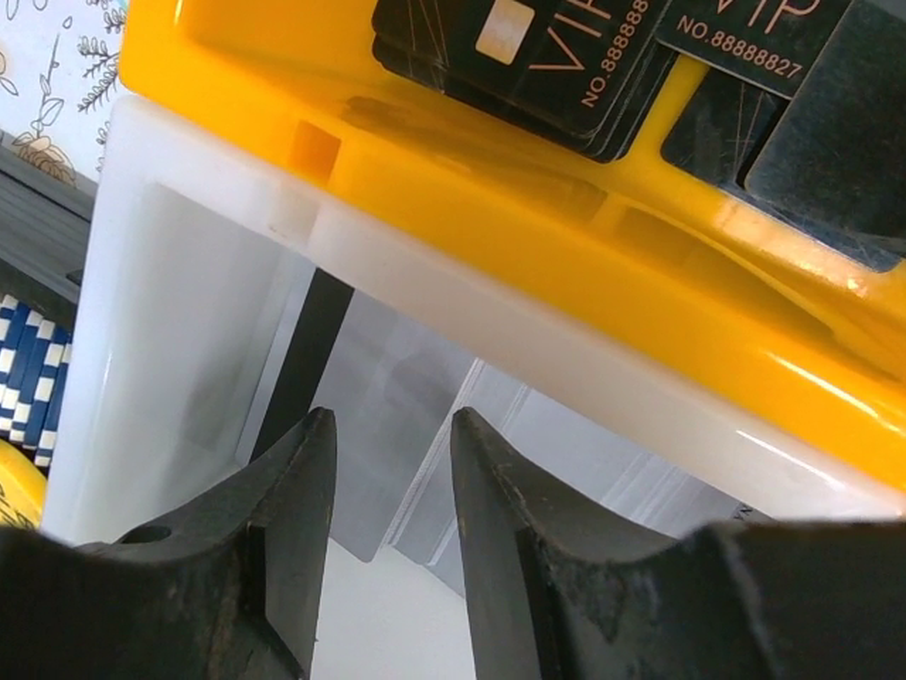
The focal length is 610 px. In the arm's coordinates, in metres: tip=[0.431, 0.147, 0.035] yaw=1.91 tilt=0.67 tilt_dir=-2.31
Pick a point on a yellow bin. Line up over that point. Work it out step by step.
Yellow bin: at (843, 347)
Spot straight below the gripper: (429, 384)
Offset right in the picture ≈ 0.077 m
Offset up in the picture ≈ 0.038 m
Picture right, in the arm's axes = (cos(yaw), sin(yaw)) = (cos(1.91), sin(1.91)) = (-0.333, 0.943)
Picture up, in the arm's axes = (-sin(yaw), cos(yaw)) = (-0.943, -0.333)
Move = offset right * picture right + offset up * picture up = 0.077 * (-0.333, 0.943) + 0.038 * (-0.943, -0.333) = (-0.061, 0.060) m
New position = tip + move = (0.431, 0.147) + (-0.061, 0.060) = (0.370, 0.207) m
Length of the move = sqrt((-0.061)^2 + 0.060^2) = 0.086 m
Already lined up (within 0.02 m)? 0.086 >= 0.02, so no
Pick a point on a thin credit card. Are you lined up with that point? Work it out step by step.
Thin credit card: at (759, 38)
Spot straight below the gripper: (429, 384)
Offset right in the picture ≈ 0.070 m
Offset up in the picture ≈ 0.084 m
Picture right, in the arm's axes = (cos(yaw), sin(yaw)) = (cos(1.91), sin(1.91)) = (-0.333, 0.943)
Picture up, in the arm's axes = (-sin(yaw), cos(yaw)) = (-0.943, -0.333)
Move = offset right * picture right + offset up * picture up = 0.070 * (-0.333, 0.943) + 0.084 * (-0.943, -0.333) = (-0.103, 0.038) m
New position = tip + move = (0.431, 0.147) + (-0.103, 0.038) = (0.328, 0.185) m
Length of the move = sqrt((-0.103)^2 + 0.038^2) = 0.110 m
Lined up (within 0.02 m)? 0.110 >= 0.02, so no
